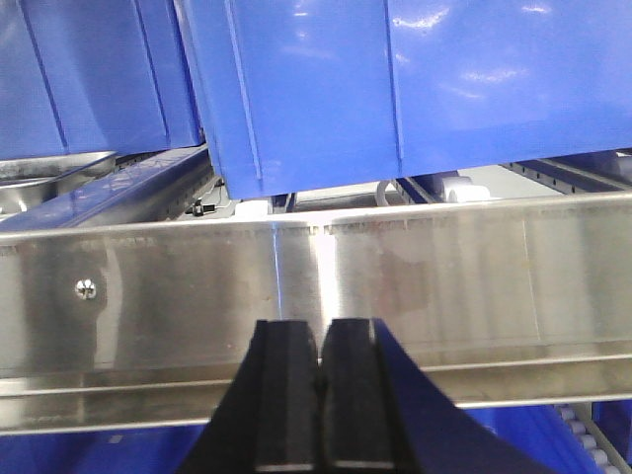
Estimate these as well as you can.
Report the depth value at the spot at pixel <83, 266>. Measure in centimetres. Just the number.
21.7

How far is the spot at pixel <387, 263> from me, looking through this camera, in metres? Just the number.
0.227

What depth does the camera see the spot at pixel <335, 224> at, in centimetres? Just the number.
23.8

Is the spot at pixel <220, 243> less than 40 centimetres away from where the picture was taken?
Yes

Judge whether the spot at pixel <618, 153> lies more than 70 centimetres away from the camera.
No

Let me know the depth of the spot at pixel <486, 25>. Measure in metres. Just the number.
0.295

